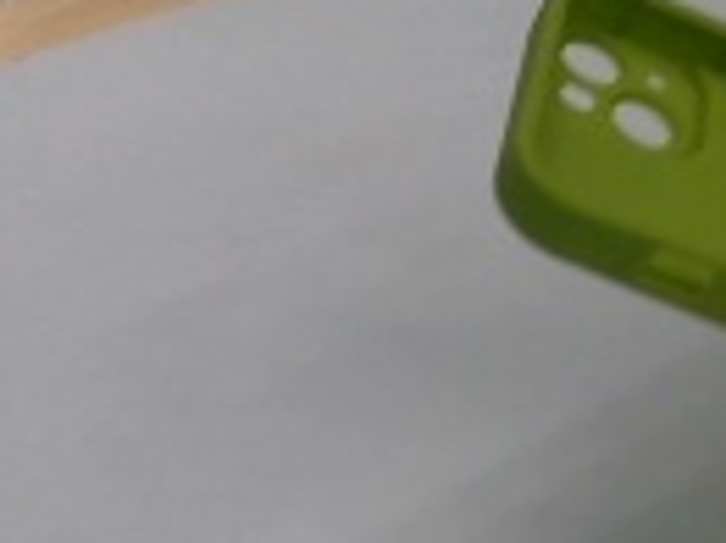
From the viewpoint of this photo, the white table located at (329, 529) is 30.8 centimeters away.
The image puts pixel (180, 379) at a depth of 34.7 centimeters.
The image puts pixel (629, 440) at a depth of 34.6 centimeters.
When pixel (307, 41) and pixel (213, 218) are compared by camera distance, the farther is pixel (307, 41).
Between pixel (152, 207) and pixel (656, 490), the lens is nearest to pixel (656, 490).
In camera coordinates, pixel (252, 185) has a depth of 43.1 centimeters.
